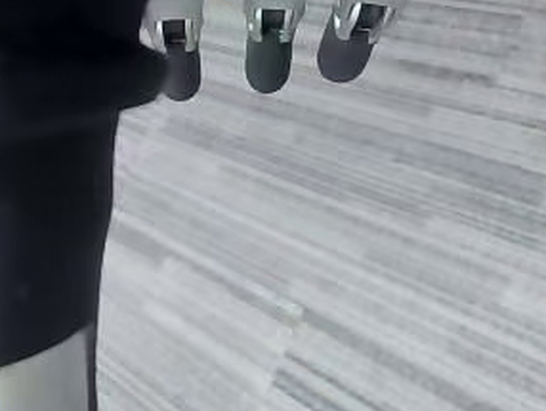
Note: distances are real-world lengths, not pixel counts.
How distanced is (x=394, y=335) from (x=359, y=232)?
4.99 inches

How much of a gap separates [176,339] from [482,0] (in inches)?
22.90

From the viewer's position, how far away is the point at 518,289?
2.050ft

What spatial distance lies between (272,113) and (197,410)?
1.366ft

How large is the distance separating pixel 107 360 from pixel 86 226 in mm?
860

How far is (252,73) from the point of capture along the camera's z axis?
0.204m

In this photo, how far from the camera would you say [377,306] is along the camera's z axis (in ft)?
2.235

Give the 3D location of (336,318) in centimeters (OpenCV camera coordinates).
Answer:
(7.4, 13.3, 69.9)

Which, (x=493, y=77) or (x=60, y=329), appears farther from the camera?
(x=493, y=77)

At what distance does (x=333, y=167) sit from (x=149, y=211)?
1.001 feet

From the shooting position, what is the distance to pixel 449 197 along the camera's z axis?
2.230 ft

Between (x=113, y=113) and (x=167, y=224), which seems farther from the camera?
(x=167, y=224)

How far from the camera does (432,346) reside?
2.107ft

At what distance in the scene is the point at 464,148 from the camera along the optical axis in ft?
2.252

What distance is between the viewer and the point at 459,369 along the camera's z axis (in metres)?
0.624

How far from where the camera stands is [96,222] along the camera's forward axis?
0.205 feet

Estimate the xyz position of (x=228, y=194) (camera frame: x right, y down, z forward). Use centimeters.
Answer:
(-6.4, -1.7, 82.3)

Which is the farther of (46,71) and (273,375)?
(273,375)

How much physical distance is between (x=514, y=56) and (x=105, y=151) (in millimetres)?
709

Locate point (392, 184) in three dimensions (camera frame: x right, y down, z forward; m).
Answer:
(0.140, -0.025, 0.713)

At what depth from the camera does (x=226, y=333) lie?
766 millimetres
